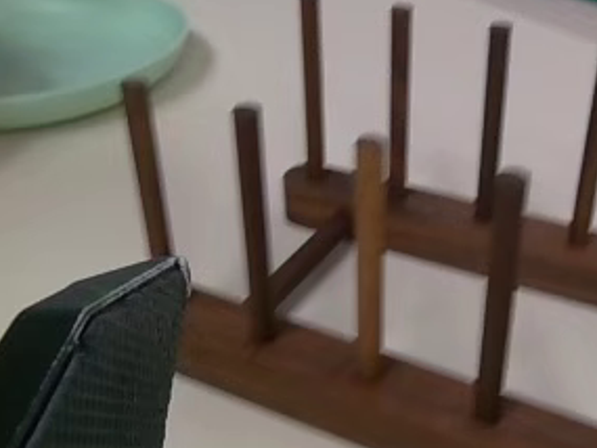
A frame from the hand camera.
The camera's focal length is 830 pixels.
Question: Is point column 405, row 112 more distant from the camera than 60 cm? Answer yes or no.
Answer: no

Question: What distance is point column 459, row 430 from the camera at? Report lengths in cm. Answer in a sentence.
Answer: The depth of point column 459, row 430 is 22.6 cm.

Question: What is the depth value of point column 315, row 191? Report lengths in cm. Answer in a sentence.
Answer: Point column 315, row 191 sits 34.1 cm from the camera.

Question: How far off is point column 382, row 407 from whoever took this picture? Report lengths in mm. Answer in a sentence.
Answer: The z-distance from the camera to point column 382, row 407 is 235 mm.

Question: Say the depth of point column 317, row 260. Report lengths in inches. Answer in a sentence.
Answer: Point column 317, row 260 sits 12.5 in from the camera.

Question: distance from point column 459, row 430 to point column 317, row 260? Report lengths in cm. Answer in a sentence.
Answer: Point column 459, row 430 and point column 317, row 260 sit about 10.8 cm from each other.

